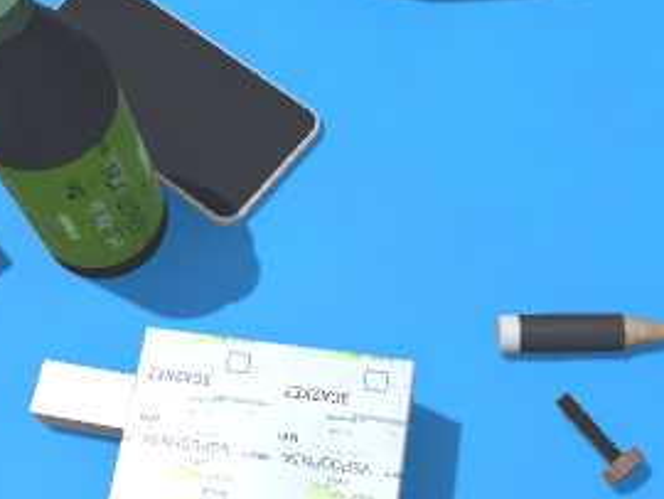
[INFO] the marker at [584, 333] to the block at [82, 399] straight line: 22 cm
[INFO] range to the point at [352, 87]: 60 cm
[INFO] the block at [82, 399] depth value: 52 cm
